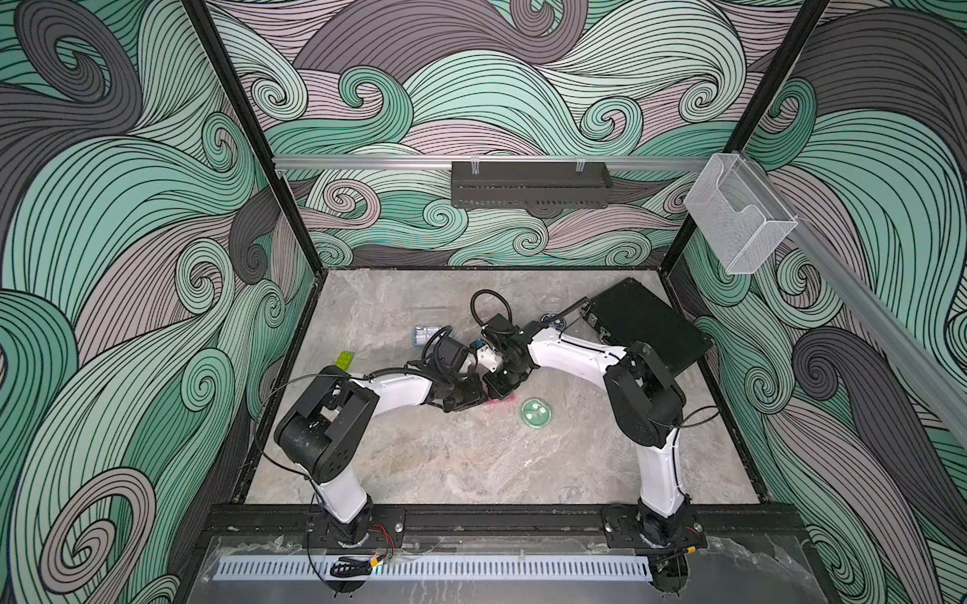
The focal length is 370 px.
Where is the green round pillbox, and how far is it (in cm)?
(536, 413), 89.9 cm
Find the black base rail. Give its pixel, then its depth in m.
(218, 521), 0.767 m
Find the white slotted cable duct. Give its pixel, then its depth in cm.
(601, 568), 71.0 cm
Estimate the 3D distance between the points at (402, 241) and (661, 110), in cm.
82.3
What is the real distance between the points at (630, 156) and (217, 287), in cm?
105.9
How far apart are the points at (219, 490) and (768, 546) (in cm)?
114.8
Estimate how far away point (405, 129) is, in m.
0.926
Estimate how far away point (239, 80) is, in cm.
83.2
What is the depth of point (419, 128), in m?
0.924
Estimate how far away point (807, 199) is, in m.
0.752
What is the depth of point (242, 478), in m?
0.863
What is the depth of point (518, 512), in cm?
78.2
